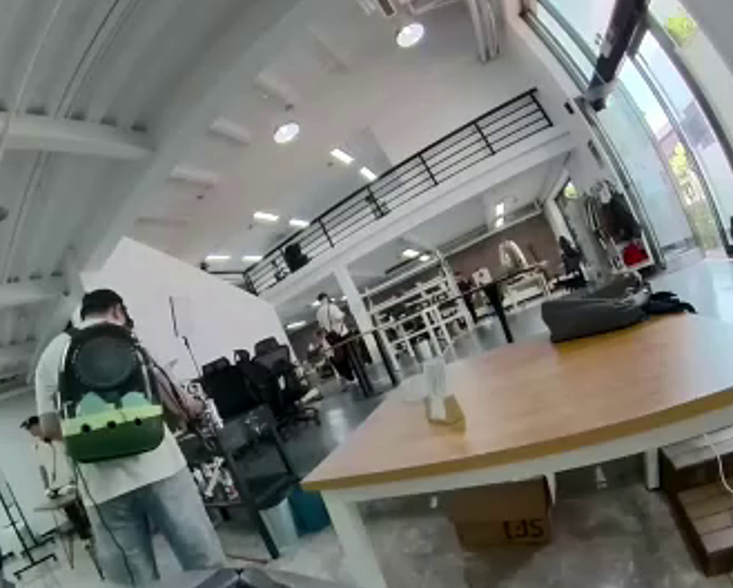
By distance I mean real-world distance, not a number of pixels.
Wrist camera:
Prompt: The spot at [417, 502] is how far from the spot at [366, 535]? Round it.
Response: 1.2 m

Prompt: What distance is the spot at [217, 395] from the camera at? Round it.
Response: 3.2 m

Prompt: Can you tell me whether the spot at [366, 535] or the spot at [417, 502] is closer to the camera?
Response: The spot at [366, 535]

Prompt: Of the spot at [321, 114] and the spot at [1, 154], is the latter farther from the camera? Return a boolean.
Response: False

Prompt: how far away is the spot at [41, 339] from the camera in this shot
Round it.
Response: 2.8 m

